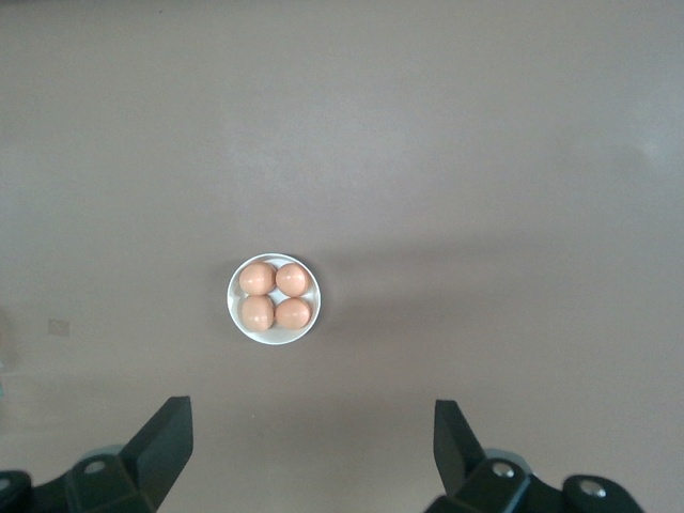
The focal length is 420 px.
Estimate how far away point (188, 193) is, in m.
0.56
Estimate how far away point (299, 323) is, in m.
0.53
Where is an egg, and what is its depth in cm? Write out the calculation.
Location: (258, 277)
Edge pixels: (239, 278), (274, 278)
Size in the image = 274 - 239 = 35 px
Actual size: about 4.3 cm
Depth = focal length * actual size / size in the image = 420 * 4.3 / 35 = 51.6 cm
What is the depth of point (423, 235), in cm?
56.1
